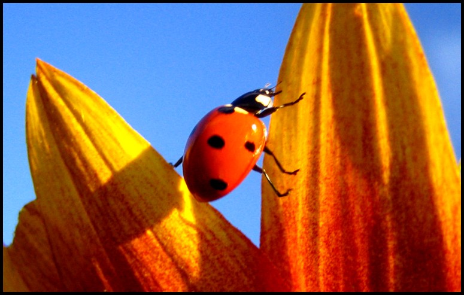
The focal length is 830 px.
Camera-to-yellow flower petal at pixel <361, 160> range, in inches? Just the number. 1.7
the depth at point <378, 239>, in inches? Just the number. 1.7
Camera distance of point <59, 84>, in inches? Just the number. 1.8
